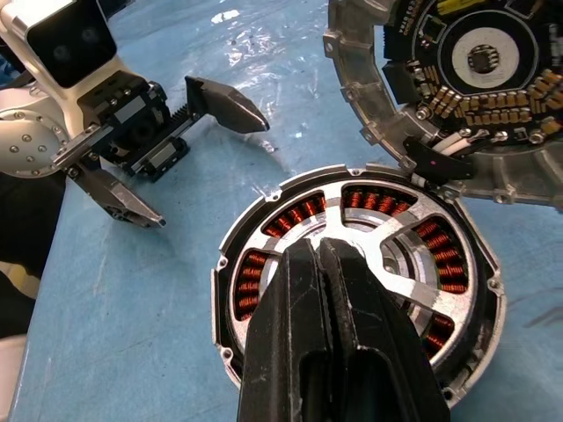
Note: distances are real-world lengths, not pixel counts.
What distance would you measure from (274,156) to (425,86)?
0.112 metres

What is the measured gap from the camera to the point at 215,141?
23.4 centimetres

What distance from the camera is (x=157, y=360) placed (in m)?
0.153

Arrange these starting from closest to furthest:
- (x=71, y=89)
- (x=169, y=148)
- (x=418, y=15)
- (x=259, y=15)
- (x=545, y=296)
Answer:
(x=418, y=15) → (x=545, y=296) → (x=71, y=89) → (x=169, y=148) → (x=259, y=15)

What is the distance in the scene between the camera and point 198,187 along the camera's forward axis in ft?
0.697

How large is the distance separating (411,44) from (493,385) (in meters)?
0.112

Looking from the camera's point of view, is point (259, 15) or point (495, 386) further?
point (259, 15)

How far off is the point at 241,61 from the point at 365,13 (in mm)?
208

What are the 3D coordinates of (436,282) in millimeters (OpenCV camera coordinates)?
(48, 21, 105)

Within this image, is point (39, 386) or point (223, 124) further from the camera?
point (223, 124)

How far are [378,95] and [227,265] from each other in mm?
82

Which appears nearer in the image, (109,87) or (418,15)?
(418,15)

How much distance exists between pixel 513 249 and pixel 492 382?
52 mm

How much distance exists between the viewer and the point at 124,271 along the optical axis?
0.617 ft

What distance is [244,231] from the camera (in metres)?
0.142

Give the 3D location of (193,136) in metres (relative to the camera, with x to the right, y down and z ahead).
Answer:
(-0.059, -0.054, 0.245)

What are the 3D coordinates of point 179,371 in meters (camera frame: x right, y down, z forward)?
(-0.042, 0.068, 0.147)

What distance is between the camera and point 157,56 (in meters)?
0.345

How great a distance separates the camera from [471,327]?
100mm

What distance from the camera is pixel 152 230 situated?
201 mm

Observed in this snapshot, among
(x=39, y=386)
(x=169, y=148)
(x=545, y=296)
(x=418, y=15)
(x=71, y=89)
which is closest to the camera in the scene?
(x=418, y=15)

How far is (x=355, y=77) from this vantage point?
0.119 m

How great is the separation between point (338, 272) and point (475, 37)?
73 mm
